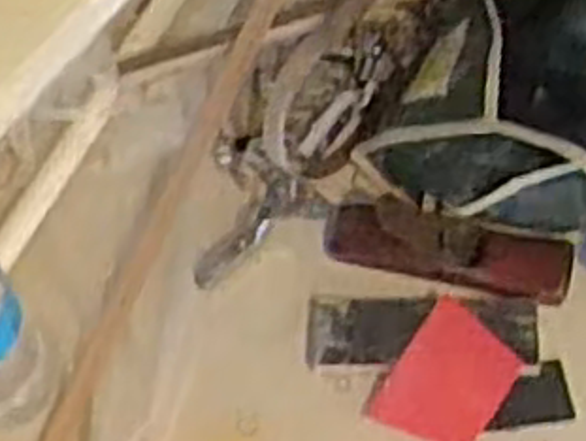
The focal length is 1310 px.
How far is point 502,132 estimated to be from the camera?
1019mm

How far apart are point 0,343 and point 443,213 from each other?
37.0 centimetres

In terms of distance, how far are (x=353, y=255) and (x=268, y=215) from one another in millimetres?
78

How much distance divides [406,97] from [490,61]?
8.8cm

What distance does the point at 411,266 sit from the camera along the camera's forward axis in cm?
108.0

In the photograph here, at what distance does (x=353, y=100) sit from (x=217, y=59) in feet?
0.397

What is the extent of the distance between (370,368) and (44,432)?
25.3 cm

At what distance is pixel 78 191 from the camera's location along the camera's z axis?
110.4 centimetres

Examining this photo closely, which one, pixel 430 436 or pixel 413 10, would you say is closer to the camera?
pixel 430 436

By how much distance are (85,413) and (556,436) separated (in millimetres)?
361

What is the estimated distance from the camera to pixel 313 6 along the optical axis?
116.0cm

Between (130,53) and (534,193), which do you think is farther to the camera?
(130,53)

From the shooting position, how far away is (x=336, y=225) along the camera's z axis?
1.098 m

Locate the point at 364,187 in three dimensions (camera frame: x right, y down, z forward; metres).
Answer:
(0.060, -0.027, 1.091)

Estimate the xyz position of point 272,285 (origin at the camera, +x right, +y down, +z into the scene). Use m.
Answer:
(-0.016, 0.053, 1.071)

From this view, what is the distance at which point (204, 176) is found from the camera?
1.094 metres

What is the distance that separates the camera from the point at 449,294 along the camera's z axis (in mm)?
1041

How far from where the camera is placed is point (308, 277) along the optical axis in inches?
42.32

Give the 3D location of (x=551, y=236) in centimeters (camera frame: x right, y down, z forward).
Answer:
(21.1, 1.3, 106.1)

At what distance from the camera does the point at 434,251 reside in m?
1.076
